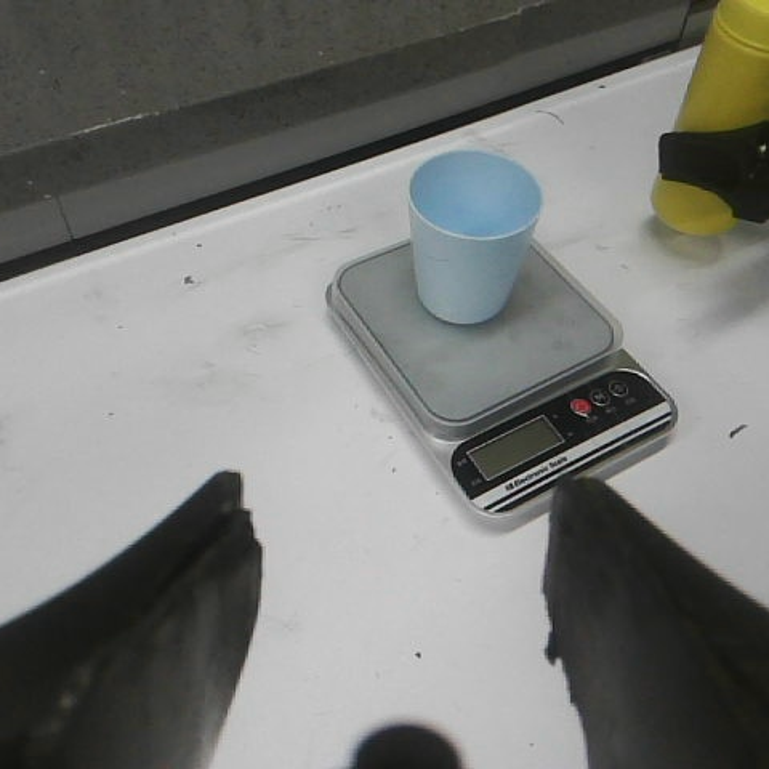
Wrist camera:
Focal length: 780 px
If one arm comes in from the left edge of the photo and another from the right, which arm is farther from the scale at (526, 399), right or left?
left
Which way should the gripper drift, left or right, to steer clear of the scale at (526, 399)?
left
